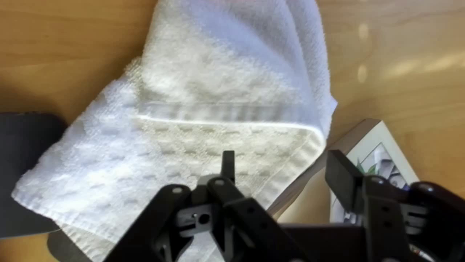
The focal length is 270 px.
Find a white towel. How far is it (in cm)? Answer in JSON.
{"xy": [218, 72], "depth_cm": 16.6}
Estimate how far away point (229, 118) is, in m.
0.17
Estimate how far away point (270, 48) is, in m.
0.17
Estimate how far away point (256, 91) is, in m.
0.16
